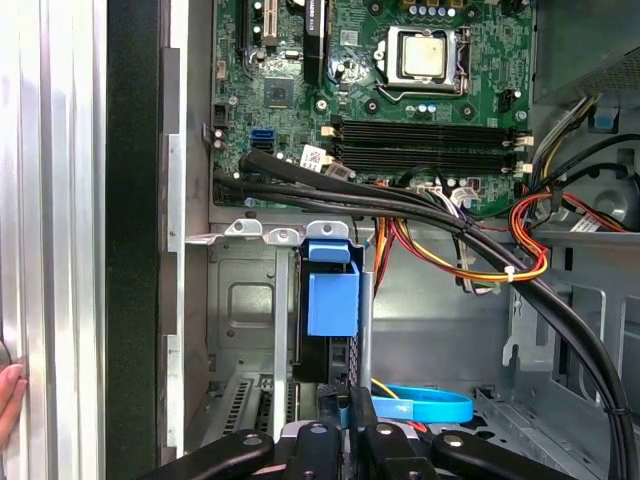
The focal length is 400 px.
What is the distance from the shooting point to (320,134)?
300mm

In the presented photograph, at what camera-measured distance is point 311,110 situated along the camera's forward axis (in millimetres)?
300

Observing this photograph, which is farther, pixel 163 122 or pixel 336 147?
pixel 336 147

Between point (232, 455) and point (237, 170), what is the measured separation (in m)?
0.232

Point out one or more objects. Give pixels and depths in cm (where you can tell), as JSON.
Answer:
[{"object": "motherboard", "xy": [401, 90], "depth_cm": 30.2}, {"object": "disk", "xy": [330, 305], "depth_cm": 16.4}, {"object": "blue data cable", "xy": [430, 406]}]

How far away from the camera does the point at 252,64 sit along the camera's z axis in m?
0.295

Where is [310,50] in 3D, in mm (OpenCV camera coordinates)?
(-6, -116, 235)

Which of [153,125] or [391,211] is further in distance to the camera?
[391,211]

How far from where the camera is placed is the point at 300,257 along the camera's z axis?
6.65 inches

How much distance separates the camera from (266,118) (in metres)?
0.298

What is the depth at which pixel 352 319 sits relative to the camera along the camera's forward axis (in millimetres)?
165

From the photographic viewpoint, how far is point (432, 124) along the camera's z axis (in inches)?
11.88

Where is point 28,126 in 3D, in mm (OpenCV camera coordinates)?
(-227, -92, 303)

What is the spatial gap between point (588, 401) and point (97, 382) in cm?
35.6

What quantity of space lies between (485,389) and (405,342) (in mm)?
80

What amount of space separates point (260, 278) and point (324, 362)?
0.514 feet

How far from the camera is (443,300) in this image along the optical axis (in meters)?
0.330

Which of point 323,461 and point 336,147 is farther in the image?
point 336,147
